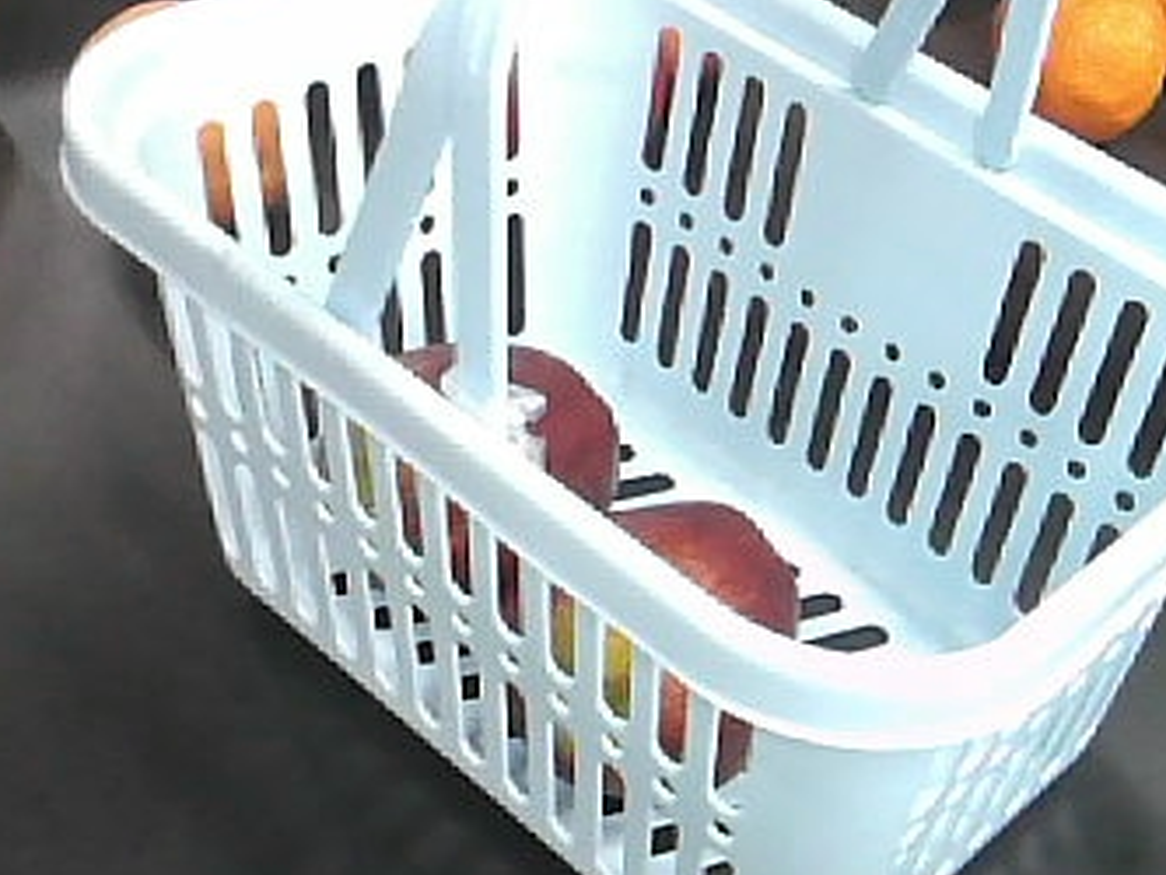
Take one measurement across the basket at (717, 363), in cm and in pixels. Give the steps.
Real size ~ 24.5 cm
Opposite edges: (277, 608), (1100, 151)
Size in pixels = sqrt((1100 - 277)**2 + (608 - 151)**2) = 941 px
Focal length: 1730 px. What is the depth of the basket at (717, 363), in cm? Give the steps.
Distance = focal length * real size / size in pixels = 1730 * 24.5 / 941 = 45.0 cm
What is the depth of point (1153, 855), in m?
0.48
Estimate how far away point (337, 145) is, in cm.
46.1
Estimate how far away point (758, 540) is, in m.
0.45
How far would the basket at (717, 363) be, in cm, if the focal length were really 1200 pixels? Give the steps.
Distance = focal length * real size / size in pixels = 1200 * 24.5 / 941 = 31.2 cm
